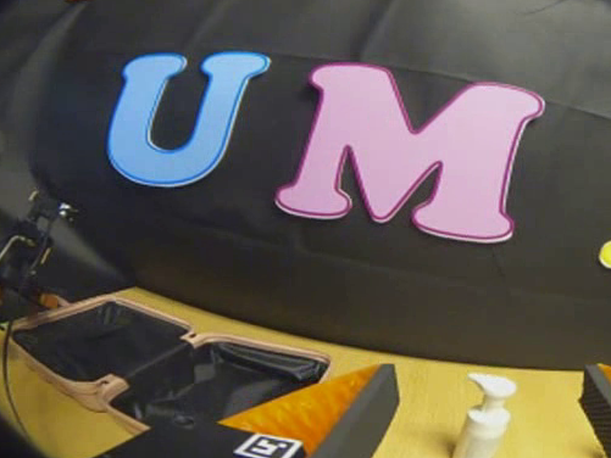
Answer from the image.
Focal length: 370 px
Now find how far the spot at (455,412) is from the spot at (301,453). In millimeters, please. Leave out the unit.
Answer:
487
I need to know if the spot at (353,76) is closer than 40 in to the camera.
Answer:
yes
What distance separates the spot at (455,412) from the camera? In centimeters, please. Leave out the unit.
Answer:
44.8
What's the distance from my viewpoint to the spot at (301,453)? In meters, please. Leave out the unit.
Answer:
0.079
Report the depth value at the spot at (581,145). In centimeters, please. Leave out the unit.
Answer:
41.6
